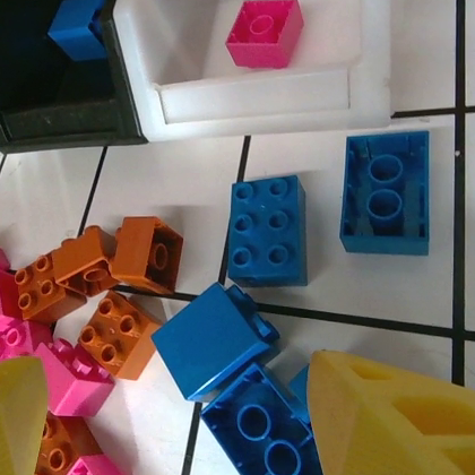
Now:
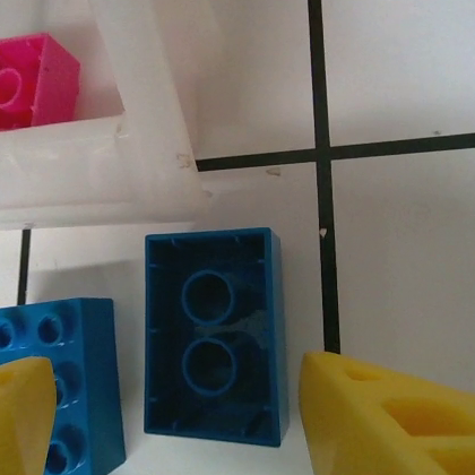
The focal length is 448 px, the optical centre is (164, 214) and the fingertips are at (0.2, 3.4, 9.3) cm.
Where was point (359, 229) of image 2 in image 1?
out of view
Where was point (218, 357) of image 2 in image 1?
[390, 200]
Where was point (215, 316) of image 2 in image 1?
[389, 178]
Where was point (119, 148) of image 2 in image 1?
[349, 75]
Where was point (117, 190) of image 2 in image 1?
[340, 102]
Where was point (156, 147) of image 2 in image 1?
[374, 73]
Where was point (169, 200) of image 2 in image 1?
[372, 109]
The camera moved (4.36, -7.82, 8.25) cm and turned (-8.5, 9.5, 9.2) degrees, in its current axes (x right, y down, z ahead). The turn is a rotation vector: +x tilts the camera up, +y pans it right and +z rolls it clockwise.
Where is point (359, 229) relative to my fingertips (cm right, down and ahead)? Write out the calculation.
Match in image 1: out of view, so can't triangulate
Depth by eye ≈ 11.8 cm
Right of the camera = (x - centre x) · depth / focal length = (359 - 164) · 11.8 / 448 = 5.1 cm
Down from the camera = (y - centre y) · depth / focal length = (229 - 214) · 11.8 / 448 = 0.4 cm
From the fingertips = (right, down, depth) - fingertips = (5.1, 0.4, 11.8) - (0.2, 3.4, 9.3) = (4.9, -3.0, 2.5) cm
If I closed now, would that point be between the fingertips? no
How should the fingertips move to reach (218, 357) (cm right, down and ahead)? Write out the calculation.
Match in image 1: (390, 200)
Lens distortion: small
With the camera's turn undone = (390, 200) rotated by (8.5, -9.5, -9.2) degrees = (297, 107)
Shift in y = 107 - 357 = -250 px
Pixels from centre = 107 - 214 = -107 px
Depth = (focal length · move down - pixels from centre · move ahead) / shift = (448 · (-7.82) - (-107) · 8.25) / (-250) = (-3503.36 - (-882.75)) / (-250) = -2620.61 / (-250) = 10.5 cm
Right of the camera = (x - centre x) · depth / focal length = (218 - 164) · 10.5 / 448 = 1.3 cm
Down from the camera = (y - centre y) · depth / focal length = (357 - 214) · 10.5 / 448 = 3.4 cm
From the fingertips = (right, down, depth) - fingertips = (1.3, 3.4, 10.5) - (0.2, 3.4, 9.3) = (1.1, 0.0, 1.2) cm
If I closed now, would that point be between the fingertips? maybe
